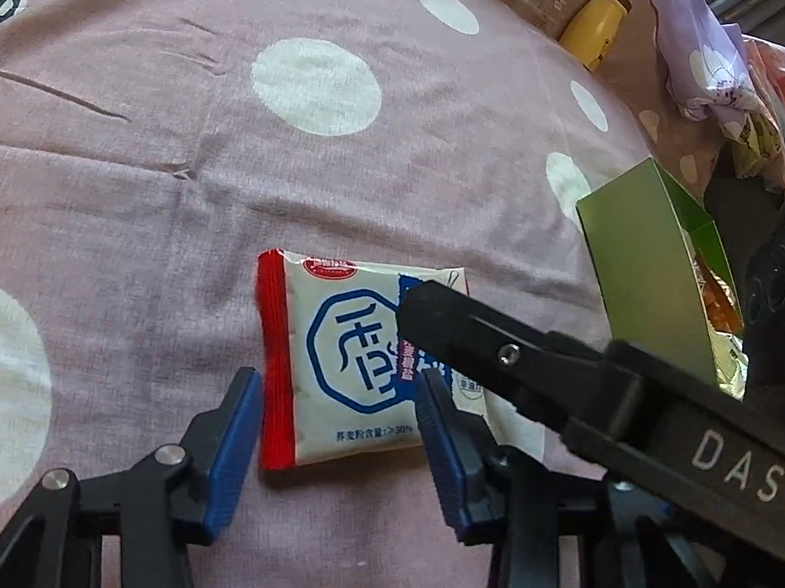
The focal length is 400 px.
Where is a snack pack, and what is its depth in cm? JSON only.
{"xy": [339, 368], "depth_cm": 12.1}
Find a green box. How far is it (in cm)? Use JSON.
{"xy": [638, 216], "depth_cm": 20.5}
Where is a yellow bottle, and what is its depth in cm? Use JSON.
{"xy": [591, 30], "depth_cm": 39.5}
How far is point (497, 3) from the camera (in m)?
0.348
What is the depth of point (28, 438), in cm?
8.0
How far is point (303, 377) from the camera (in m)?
0.116
